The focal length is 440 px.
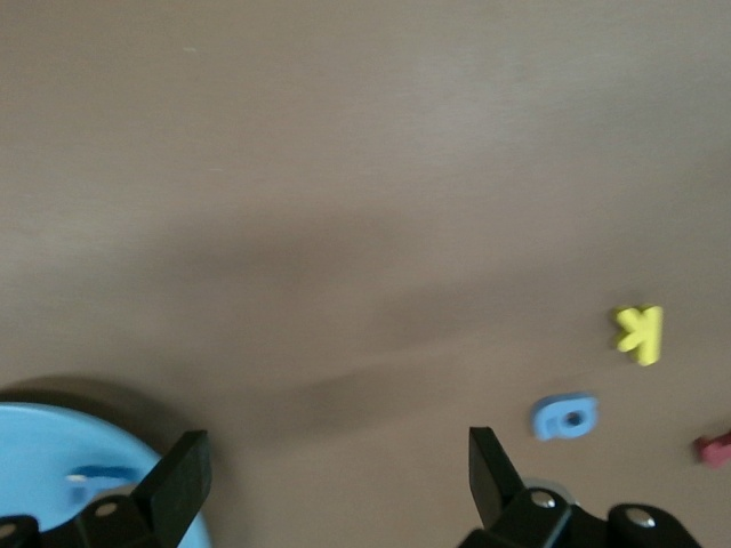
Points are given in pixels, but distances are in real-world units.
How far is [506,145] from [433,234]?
2.29 inches

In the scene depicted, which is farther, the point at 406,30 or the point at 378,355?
the point at 378,355

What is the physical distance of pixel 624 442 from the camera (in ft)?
0.863

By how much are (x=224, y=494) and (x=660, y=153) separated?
30.9 centimetres

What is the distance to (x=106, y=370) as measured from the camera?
242 millimetres

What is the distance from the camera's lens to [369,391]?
0.250 meters

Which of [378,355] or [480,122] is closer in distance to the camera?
[480,122]

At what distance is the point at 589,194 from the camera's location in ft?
0.760

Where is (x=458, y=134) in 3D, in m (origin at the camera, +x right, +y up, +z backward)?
(0.046, 0.072, -0.223)

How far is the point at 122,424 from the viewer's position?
248 mm

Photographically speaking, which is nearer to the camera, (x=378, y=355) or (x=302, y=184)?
(x=302, y=184)

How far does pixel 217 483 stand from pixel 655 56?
0.331m

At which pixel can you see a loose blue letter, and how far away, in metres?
[564,416], 0.254 metres

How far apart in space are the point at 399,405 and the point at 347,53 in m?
0.189

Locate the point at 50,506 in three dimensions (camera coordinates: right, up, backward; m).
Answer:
(-0.181, -0.132, -0.251)

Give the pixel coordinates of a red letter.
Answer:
(714, 449)

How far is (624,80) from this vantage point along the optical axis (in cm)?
22.1

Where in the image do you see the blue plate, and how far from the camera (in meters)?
(46, 457), 0.244 meters

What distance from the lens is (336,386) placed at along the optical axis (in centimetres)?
24.9

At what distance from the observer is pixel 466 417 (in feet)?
0.838
